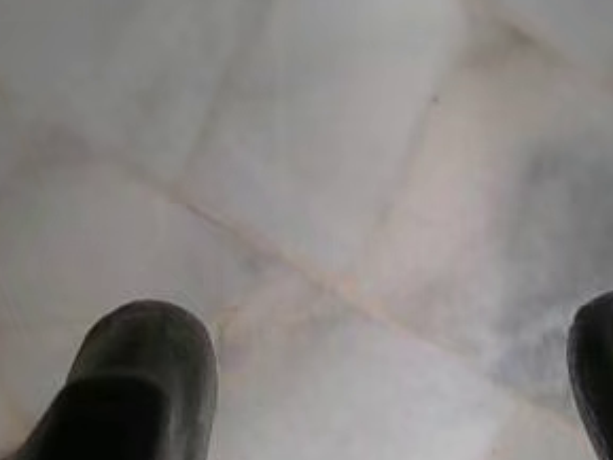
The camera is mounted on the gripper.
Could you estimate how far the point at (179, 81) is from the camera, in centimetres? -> It's roughly 63.8 centimetres from the lens.
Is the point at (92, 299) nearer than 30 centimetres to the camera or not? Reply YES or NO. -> NO
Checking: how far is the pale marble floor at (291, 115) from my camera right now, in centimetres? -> Somewhere near 65.0 centimetres.
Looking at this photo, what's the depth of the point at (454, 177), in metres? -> Estimated at 0.667 metres.
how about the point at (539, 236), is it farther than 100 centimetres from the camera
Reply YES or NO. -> NO
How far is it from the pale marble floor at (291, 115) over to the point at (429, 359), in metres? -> About 0.212 metres, straight-line.
